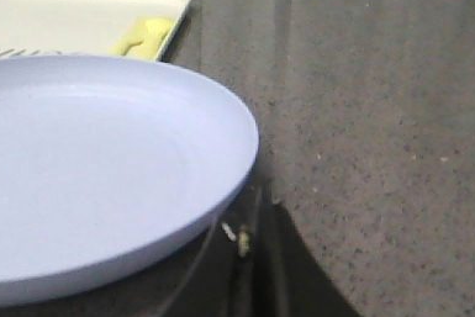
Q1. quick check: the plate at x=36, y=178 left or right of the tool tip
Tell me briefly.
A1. Should be left.

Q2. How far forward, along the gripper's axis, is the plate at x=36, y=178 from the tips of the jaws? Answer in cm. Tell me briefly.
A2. 18.4 centimetres or so.

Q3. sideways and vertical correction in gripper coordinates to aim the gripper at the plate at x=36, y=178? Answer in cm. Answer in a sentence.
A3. Go 11.2 centimetres to the left and 8.4 centimetres down.

